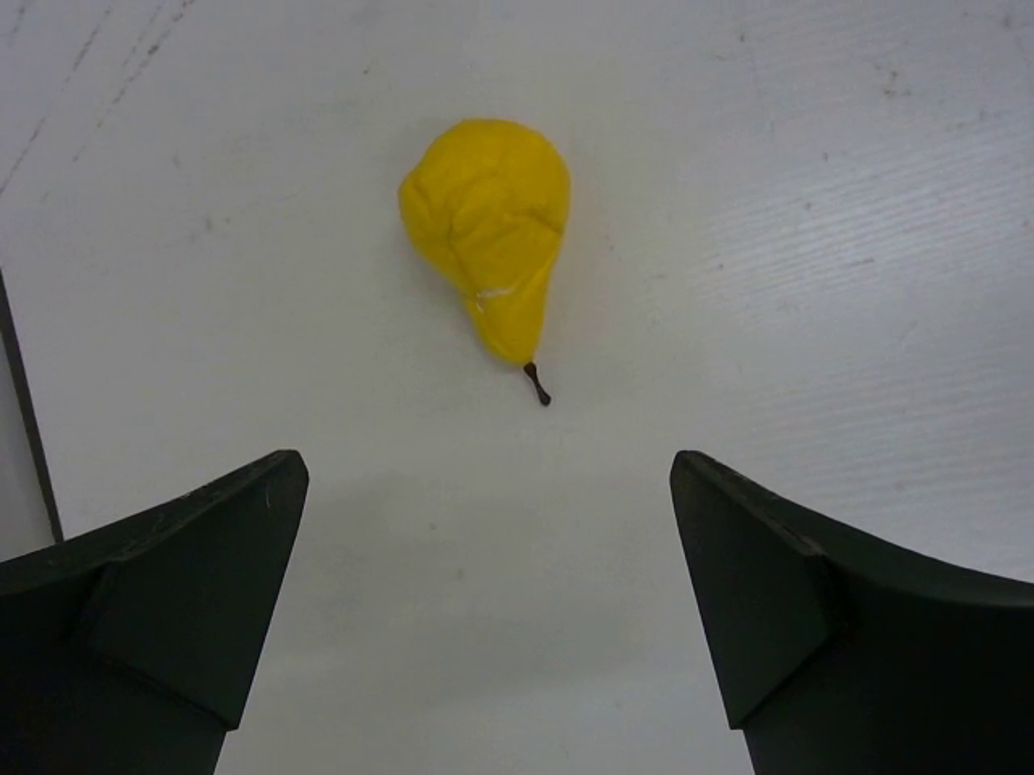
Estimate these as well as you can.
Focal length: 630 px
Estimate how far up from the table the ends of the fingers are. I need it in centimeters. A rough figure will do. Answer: 13 cm.
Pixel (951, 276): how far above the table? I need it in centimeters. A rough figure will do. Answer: 0 cm.
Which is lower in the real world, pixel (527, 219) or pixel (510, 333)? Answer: Pixel (510, 333).
